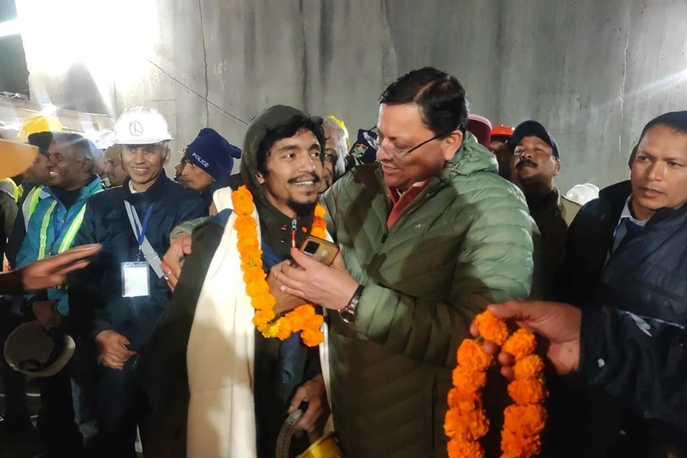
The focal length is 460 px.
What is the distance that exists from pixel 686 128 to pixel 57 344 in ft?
10.4

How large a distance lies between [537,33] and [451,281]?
5.17 meters

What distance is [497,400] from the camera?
1499mm

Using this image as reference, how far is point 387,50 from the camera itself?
241 inches

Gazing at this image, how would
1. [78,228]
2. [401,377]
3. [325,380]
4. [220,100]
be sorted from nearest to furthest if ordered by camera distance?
[401,377], [325,380], [78,228], [220,100]

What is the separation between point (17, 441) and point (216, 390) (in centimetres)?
278

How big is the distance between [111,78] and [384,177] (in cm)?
762

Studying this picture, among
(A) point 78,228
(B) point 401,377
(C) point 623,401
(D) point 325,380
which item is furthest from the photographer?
(A) point 78,228

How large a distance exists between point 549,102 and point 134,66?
632 centimetres

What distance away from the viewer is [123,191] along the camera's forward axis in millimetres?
2617

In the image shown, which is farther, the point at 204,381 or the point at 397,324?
the point at 204,381

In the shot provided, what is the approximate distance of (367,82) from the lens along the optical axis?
20.7ft

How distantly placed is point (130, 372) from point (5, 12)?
7.21 meters

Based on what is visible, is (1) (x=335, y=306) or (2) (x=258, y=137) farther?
(2) (x=258, y=137)

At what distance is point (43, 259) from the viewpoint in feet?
7.07

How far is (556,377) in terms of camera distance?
5.82 feet

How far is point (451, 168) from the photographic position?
150 centimetres

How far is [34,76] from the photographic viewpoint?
320 inches

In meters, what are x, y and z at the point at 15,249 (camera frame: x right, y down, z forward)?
(-2.41, 0.15, 3.39)

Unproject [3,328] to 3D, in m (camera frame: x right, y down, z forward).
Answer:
(-2.51, 0.73, 3.40)

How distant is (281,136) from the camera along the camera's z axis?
187cm

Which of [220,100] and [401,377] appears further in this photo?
[220,100]

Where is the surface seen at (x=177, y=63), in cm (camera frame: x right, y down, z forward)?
(-261, -260, 723)
